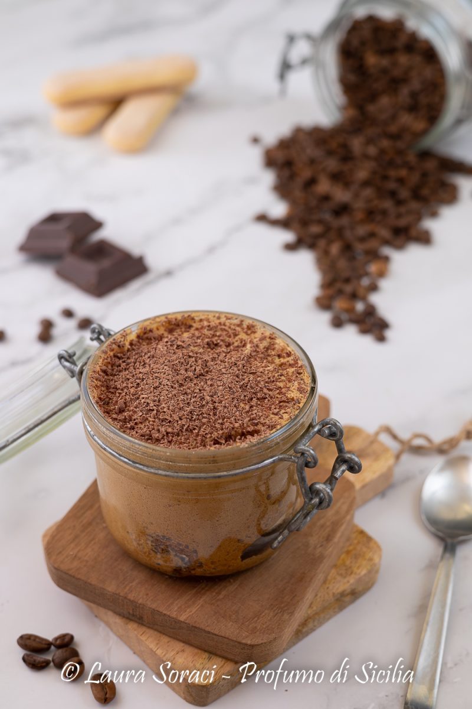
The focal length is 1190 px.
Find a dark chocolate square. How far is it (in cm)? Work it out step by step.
Location: (100, 267)
Edges: (56, 269), (145, 266)
Apparent size = sqrt((145 - 56)^2 + (269 - 266)^2) = 89 px
True size: about 4.6 cm
Depth = focal length * true size / apparent size = 1190 * 4.6 / 89 = 61.5 cm
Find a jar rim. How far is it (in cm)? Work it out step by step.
Location: (197, 454)
Edges: (87, 431), (312, 414)
Apparent size = sqrt((312 - 87)^2 + (431 - 414)^2) = 226 px
True size: about 7.2 cm
Depth = focal length * true size / apparent size = 1190 * 7.2 / 226 = 37.9 cm
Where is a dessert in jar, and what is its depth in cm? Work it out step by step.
Location: (198, 437)
Edges: (194, 573), (202, 312)
Apparent size = sqrt((202 - 194)^2 + (573 - 312)^2) = 261 px
True size: about 8.6 cm
Depth = focal length * true size / apparent size = 1190 * 8.6 / 261 = 39.2 cm
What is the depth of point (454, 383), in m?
0.54
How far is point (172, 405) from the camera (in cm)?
39.3
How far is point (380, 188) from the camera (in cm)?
70.1
